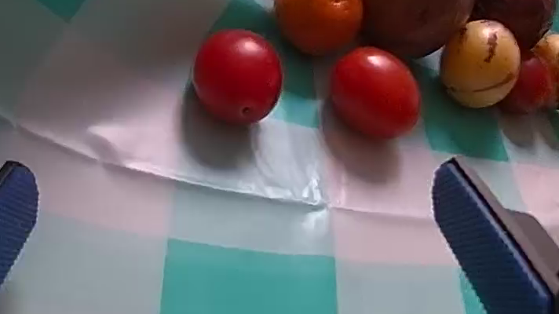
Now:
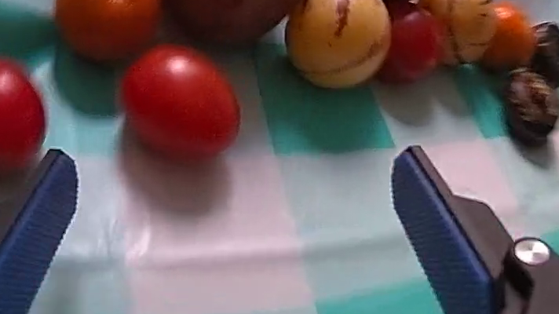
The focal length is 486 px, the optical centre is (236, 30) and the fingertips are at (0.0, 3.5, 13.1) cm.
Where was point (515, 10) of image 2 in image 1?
out of view
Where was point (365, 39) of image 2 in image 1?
[505, 69]
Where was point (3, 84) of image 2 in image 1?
[254, 50]
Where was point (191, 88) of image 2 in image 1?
[393, 82]
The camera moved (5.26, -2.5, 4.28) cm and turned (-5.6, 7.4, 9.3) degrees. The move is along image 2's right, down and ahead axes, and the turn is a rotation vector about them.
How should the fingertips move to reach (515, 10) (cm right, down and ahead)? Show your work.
In image 1: out of view, so can't triangulate
Depth by eye ≈ 24.3 cm
Right of the camera ≈ 15.8 cm
Down from the camera ≈ -1.1 cm
Offset = (right, down, depth) − fingertips = (15.8, -1.1, 24.3) − (0.0, 3.5, 13.1) = (15.8, -4.6, 11.2) cm
Between the fingers? no
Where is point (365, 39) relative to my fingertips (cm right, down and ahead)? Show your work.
In image 1: (505, 69)
Lens distortion: too large to triangulate
Depth by eye ≈ 18.0 cm
Right of the camera = (x − centre x) × depth / focal length = (365 − 236) × 18.0 / 486 = 4.8 cm
Down from the camera = (y − centre y) × depth / focal length = (39 − 30) × 18.0 / 486 = 0.3 cm
Offset = (right, down, depth) − fingertips = (4.8, 0.3, 18.0) − (0.0, 3.5, 13.1) = (4.8, -3.2, 4.9) cm
Between the fingers? no
